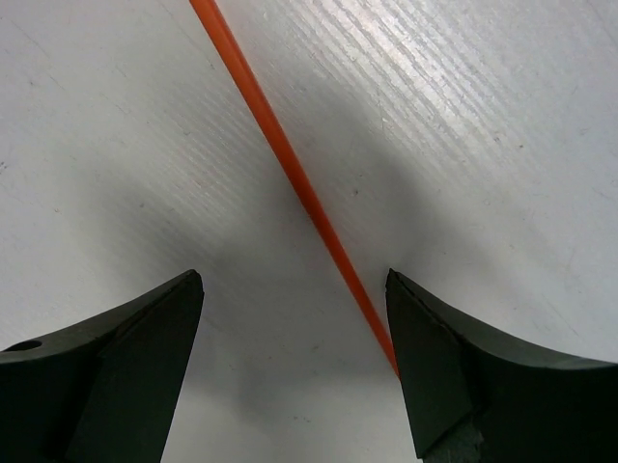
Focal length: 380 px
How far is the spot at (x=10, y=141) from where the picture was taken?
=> The camera is separated from the spot at (x=10, y=141) by 0.143 m.
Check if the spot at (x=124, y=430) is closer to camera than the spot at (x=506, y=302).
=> yes
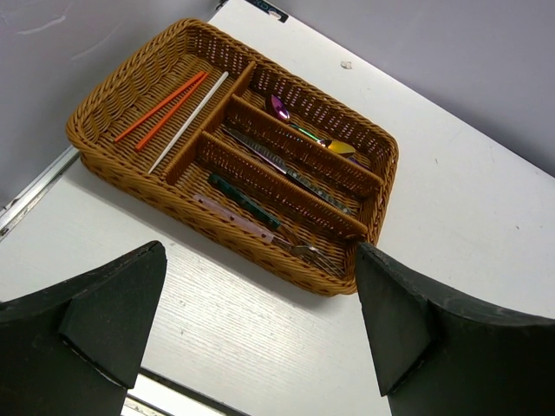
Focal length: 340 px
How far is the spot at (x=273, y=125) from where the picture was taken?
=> The camera is separated from the spot at (x=273, y=125) by 0.489 m.
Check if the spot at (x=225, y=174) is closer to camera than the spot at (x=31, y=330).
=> no
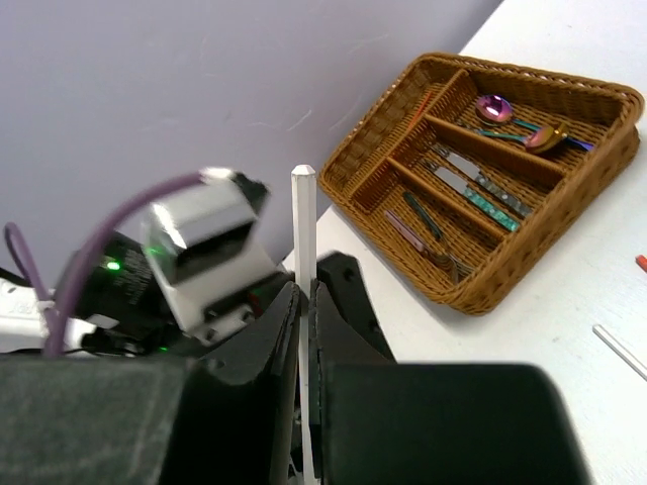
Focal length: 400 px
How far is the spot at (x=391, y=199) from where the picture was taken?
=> The camera is separated from the spot at (x=391, y=199) by 0.631 m.
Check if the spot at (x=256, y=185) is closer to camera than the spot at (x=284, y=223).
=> yes
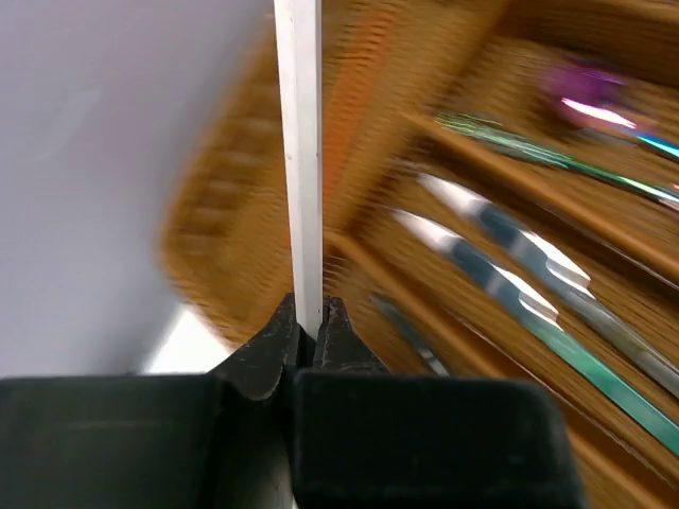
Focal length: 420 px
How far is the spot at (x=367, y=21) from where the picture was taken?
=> The camera is separated from the spot at (x=367, y=21) by 0.299 m.
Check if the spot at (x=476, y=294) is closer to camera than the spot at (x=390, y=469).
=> no
